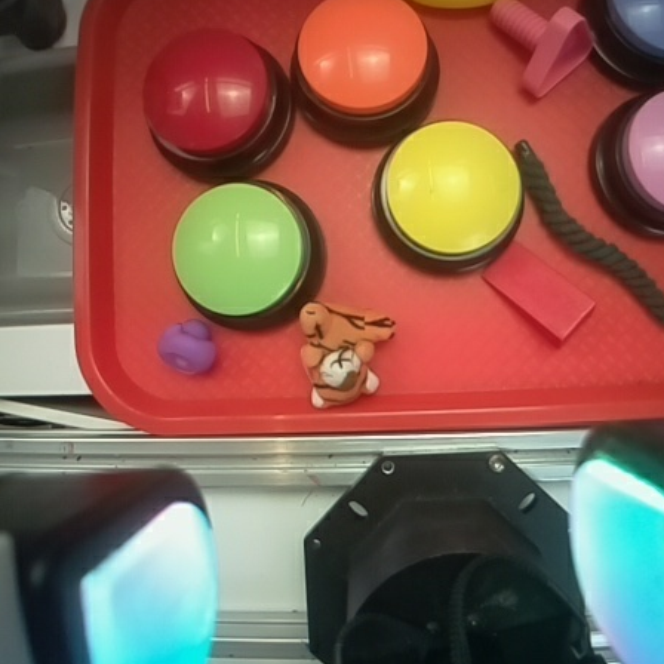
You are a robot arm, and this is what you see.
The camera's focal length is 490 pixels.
Prompt: If someone accidentally deleted half the image and the part of the red plastic tray at <440, 399> survived, which half went, right or left?
Response: left

Prompt: If this photo is mirrored horizontally, which side of the glossy orange dome button at <363, 55> will the green dome button at <240, 249> be on, right or left?
Response: right

Prompt: Measuring each object's horizontal distance from the right edge of the image, which is farther, the glossy orange dome button at <363, 55> or the green dome button at <240, 249>?
Response: the green dome button

